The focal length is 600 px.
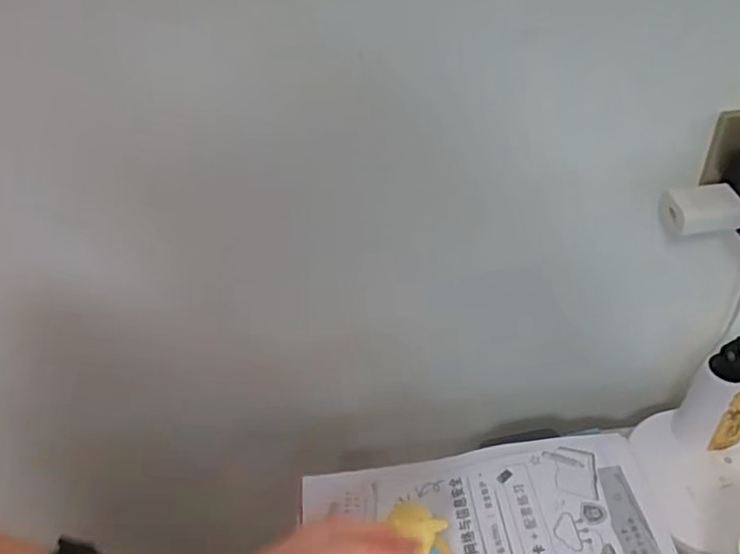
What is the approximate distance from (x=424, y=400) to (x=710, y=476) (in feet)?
0.91

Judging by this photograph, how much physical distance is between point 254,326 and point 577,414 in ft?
1.21

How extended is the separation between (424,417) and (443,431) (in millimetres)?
31

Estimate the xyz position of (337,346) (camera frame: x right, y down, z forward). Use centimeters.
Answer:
(-3.3, 7.0, 60.4)

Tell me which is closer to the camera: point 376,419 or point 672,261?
point 672,261

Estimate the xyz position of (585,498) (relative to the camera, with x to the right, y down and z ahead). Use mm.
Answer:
(183, 189, 507)

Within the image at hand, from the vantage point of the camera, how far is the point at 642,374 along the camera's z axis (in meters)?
0.62

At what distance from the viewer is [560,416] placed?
2.198 feet

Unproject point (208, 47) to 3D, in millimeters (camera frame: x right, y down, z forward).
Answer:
(-120, -170, 444)

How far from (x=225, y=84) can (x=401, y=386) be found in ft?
1.13

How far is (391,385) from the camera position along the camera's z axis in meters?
0.64

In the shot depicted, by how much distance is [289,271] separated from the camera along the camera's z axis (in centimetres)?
55.1

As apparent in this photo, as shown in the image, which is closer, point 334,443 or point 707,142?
point 707,142

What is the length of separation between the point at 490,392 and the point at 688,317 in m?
0.21

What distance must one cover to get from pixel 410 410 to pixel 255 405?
167mm

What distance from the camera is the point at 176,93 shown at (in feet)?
1.77

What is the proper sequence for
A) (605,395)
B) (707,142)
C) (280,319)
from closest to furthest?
(707,142) < (280,319) < (605,395)

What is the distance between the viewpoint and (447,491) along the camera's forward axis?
529mm

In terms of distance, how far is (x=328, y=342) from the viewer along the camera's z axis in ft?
1.97

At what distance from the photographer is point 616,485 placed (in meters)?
0.52

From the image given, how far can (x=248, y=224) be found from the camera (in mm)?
535

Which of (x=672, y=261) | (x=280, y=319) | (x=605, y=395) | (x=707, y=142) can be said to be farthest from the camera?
(x=605, y=395)

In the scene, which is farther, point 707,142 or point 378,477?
point 378,477
